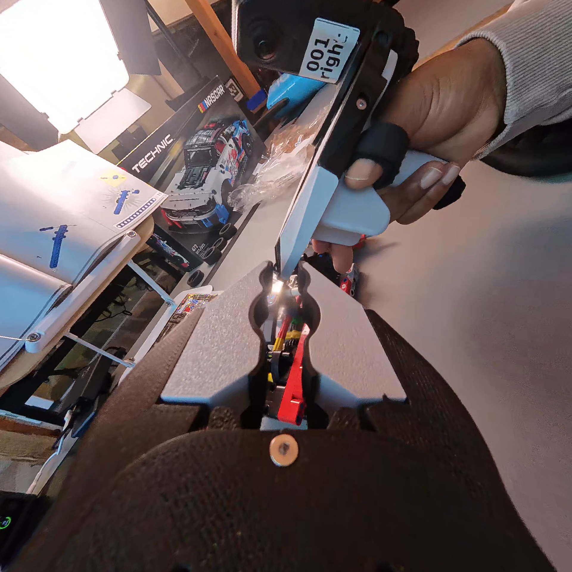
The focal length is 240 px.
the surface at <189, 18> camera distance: 400.8 cm
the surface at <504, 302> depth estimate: 16.7 cm
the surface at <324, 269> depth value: 25.0 cm
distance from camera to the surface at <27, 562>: 3.9 cm
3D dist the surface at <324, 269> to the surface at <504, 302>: 14.3 cm
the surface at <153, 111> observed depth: 58.8 cm
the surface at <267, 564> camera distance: 3.7 cm
